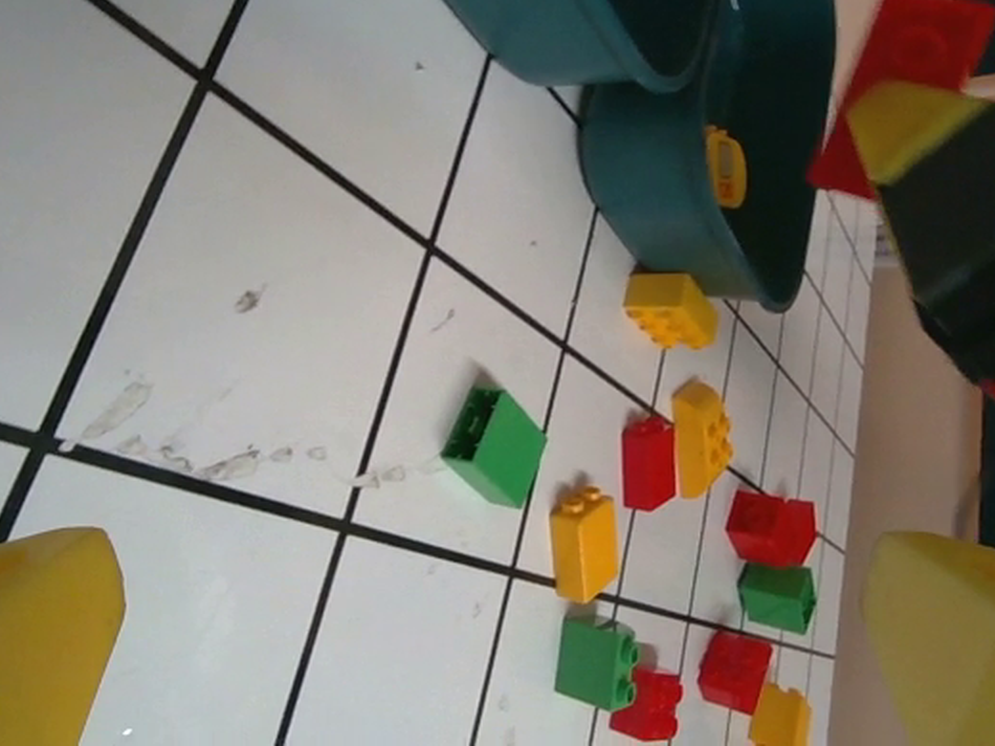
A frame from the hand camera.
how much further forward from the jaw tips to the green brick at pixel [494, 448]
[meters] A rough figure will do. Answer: 0.16 m along the approach axis.
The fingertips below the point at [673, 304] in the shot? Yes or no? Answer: Yes.
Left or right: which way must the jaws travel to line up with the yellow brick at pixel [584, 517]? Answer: From what I can see, right.
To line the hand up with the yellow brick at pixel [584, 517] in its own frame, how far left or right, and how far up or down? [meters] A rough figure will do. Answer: Go 0.04 m right and 0.16 m down.
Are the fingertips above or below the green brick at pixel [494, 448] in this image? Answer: In the image, the fingertips are below the green brick at pixel [494, 448].
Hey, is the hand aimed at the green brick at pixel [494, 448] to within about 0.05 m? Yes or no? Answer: no
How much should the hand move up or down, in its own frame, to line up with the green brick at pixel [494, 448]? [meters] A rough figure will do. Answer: You'd move 0.10 m down.
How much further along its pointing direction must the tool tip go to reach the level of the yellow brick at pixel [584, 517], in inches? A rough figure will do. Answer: About 7 in.
